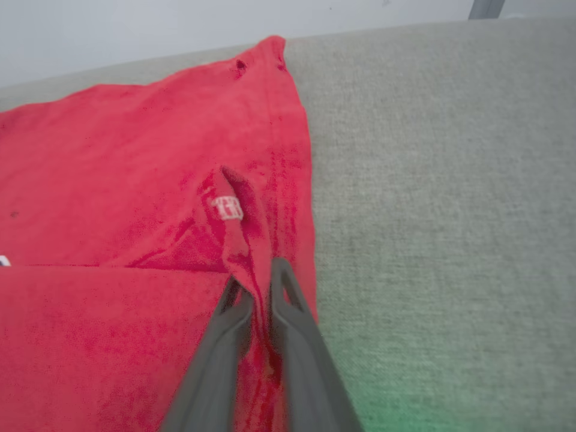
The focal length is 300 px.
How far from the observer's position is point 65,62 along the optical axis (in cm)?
40.6

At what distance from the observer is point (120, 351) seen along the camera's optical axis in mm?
99

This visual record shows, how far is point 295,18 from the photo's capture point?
0.38m

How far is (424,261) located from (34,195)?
0.642ft

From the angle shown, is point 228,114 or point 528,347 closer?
point 528,347

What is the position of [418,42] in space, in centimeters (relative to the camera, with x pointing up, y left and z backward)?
(12.8, -9.6, -22.7)

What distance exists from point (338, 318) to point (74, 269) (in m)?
0.11

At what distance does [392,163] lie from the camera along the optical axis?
15.6 centimetres

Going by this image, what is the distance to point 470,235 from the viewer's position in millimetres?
131

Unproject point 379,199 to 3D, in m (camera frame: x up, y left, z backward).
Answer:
(0.007, -0.042, -0.144)

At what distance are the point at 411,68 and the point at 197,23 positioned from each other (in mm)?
309

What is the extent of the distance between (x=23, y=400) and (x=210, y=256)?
0.277 feet

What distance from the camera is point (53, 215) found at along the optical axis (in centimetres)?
13.6

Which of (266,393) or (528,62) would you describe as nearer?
(266,393)

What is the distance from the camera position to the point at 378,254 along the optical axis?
0.13 metres

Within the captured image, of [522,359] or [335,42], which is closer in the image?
[522,359]

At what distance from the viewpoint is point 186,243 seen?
120 millimetres

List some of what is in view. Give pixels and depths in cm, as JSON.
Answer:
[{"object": "garment", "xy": [80, 149], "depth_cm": 16.1}]
